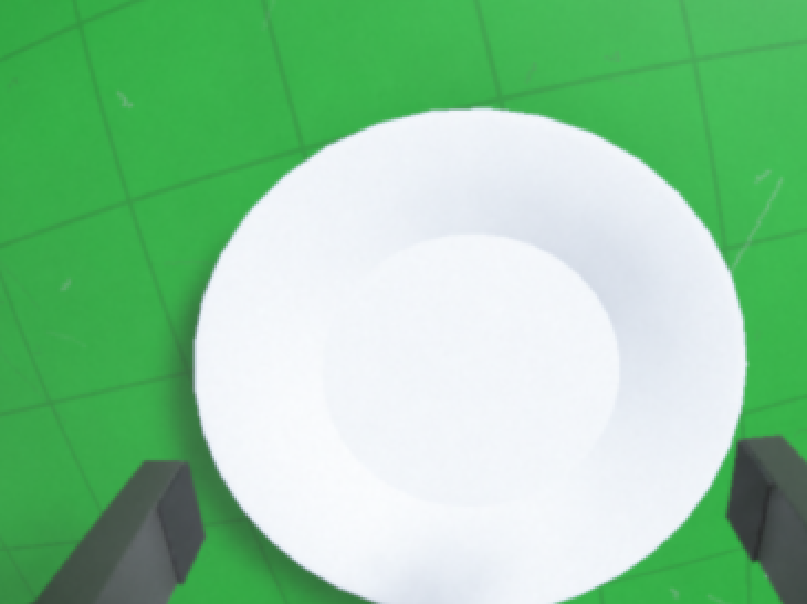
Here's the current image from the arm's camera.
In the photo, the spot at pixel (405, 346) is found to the left of the gripper.
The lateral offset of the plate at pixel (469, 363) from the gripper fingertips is 0.3 cm to the right.
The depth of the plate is 19.8 cm.
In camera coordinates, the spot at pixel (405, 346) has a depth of 19.7 cm.
